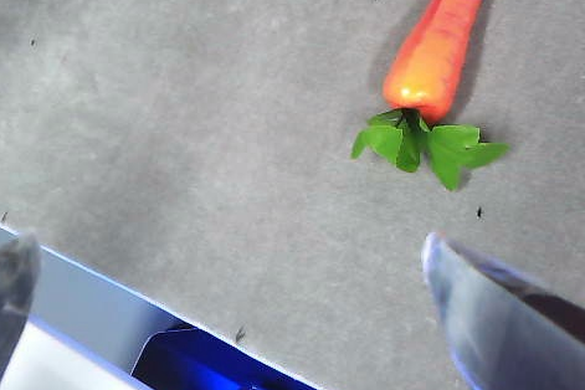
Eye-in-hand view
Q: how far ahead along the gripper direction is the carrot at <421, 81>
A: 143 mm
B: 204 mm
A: B
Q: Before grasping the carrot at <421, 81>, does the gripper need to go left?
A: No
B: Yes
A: A
